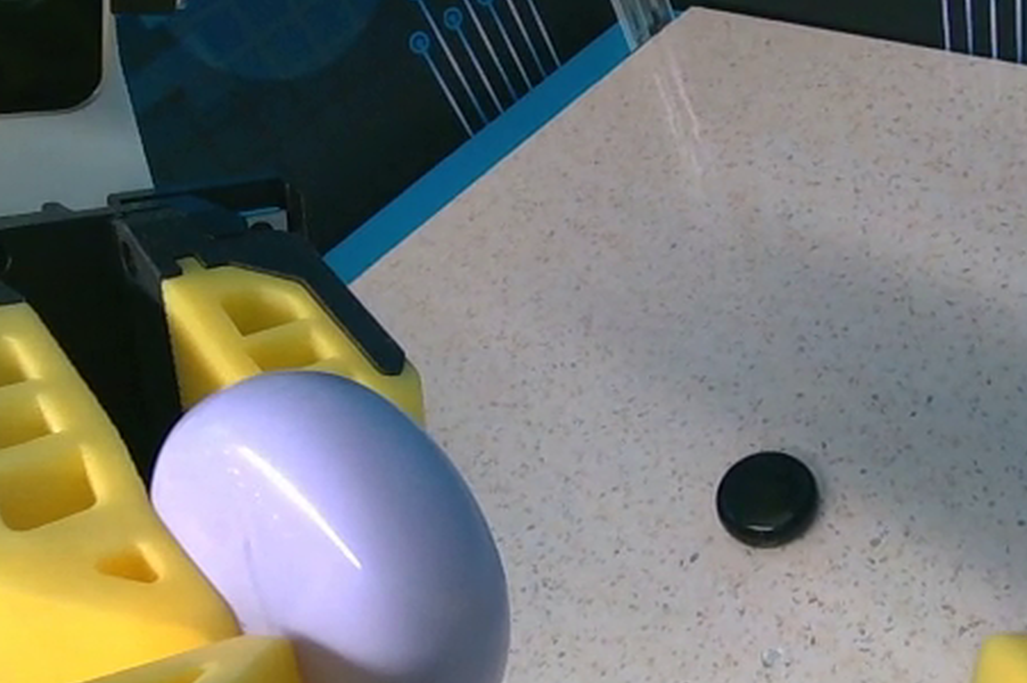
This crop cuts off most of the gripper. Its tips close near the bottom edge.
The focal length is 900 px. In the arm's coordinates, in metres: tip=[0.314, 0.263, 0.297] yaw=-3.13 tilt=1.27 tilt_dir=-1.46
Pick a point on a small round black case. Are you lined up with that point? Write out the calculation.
Small round black case: pixel (768, 497)
Spot straight below the gripper: below the image
Gap right in the image ≈ -0.019 m
Gap up in the image ≈ 0.208 m
Image right, in the arm's axes = (cos(yaw), sin(yaw)) = (cos(-3.13), sin(-3.13)) = (-1.000, -0.012)
Image up, in the arm's axes = (-sin(yaw), cos(yaw)) = (0.012, -1.000)
Move = gap right × image right + gap up × image up = -0.019 × (-1.000, -0.012) + 0.208 × (0.012, -1.000) = (0.021, -0.208) m
Goal = tip + move = (0.314, 0.263) + (0.021, -0.208) = (0.335, 0.055) m
Length of the move = √(0.021² + (-0.208)²) = 0.209 m
Lined up (within 0.02 m)? 0.209 ≥ 0.02, so no
